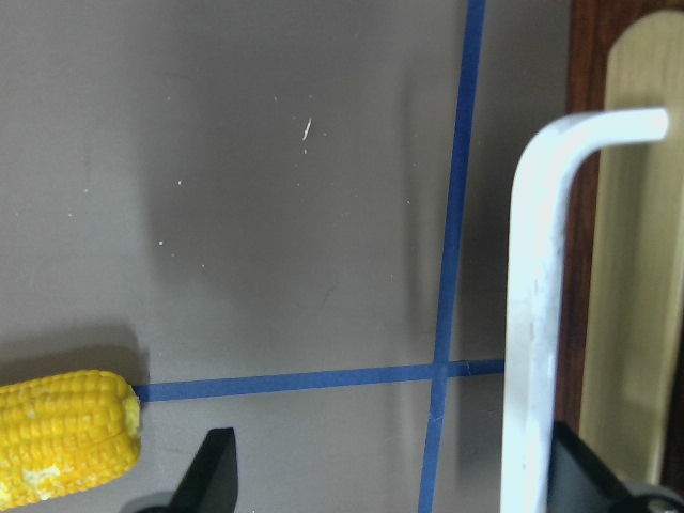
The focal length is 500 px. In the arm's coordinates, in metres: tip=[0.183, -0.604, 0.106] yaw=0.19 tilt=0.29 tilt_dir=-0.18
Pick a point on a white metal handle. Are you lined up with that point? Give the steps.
White metal handle: pixel (534, 322)
Where the gripper would land: (313, 323)
Gap right in the picture ≈ 0.027 m
Gap up in the picture ≈ 0.049 m
Picture right, in the arm's axes = (cos(yaw), sin(yaw)) = (cos(0.19), sin(0.19)) = (0.982, 0.189)
Picture up, in the arm's axes = (-sin(yaw), cos(yaw)) = (-0.189, 0.982)
Move = gap right × picture right + gap up × picture up = 0.027 × (0.982, 0.189) + 0.049 × (-0.189, 0.982) = (0.017, 0.053) m
Goal = tip + move = (0.183, -0.604) + (0.017, 0.053) = (0.200, -0.551) m
Length of the move = √(0.017² + 0.053²) = 0.056 m
Lined up (within 0.02 m)? 0.056 ≥ 0.02, so no
